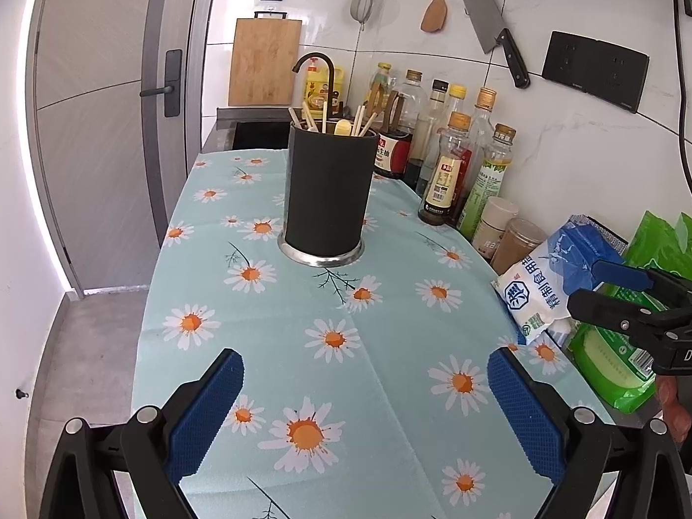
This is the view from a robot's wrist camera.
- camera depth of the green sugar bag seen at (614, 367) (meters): 0.260
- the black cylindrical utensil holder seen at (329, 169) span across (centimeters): 10.0
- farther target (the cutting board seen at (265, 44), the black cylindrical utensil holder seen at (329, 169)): cutting board
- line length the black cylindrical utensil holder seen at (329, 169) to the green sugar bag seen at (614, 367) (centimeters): 40.7
